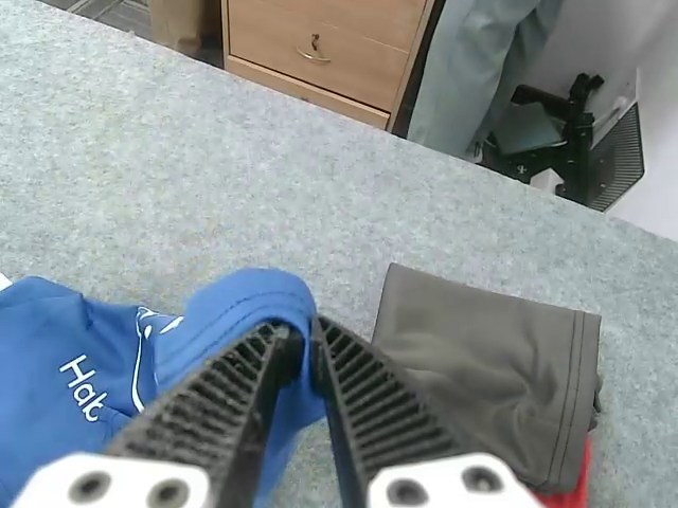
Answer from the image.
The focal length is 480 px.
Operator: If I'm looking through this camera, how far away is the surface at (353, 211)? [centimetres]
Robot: 47.9 centimetres
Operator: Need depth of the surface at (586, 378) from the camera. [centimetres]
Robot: 34.2 centimetres
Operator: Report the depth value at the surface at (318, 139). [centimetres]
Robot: 52.3 centimetres
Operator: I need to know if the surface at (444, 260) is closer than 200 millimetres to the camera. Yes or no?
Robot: No
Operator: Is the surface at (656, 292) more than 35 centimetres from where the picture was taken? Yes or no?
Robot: Yes
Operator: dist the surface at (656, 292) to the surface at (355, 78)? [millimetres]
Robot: 966 millimetres
